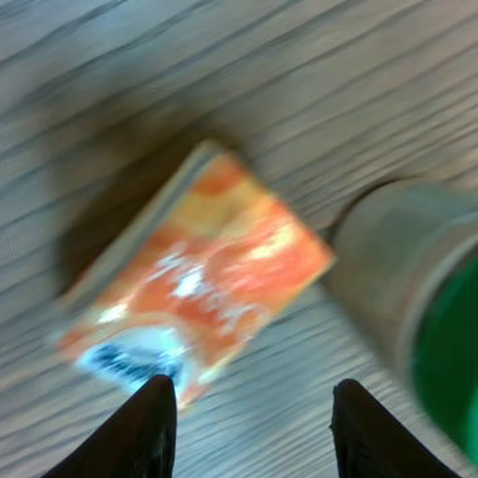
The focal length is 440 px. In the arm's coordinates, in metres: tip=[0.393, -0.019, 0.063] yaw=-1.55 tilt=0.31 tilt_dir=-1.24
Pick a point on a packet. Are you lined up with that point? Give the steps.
Packet: pixel (216, 255)
Going straight down, the gripper lands at: (225, 324)
Gap right in the picture: about -0.002 m
Gap up in the picture: about 0.022 m
Picture right, in the arm's axes = (cos(yaw), sin(yaw)) = (cos(-1.55), sin(-1.55)) = (0.021, -1.000)
Picture up, in the arm's axes = (-sin(yaw), cos(yaw)) = (1.000, 0.021)
Move = gap right * picture right + gap up * picture up = -0.002 * (0.021, -1.000) + 0.022 * (1.000, 0.021) = (0.022, 0.002) m
Goal = tip + move = (0.393, -0.019) + (0.022, 0.002) = (0.415, -0.017) m
Length of the move = sqrt(0.022^2 + 0.002^2) = 0.022 m
Lined up (within 0.02 m)? 0.022 >= 0.02, so no
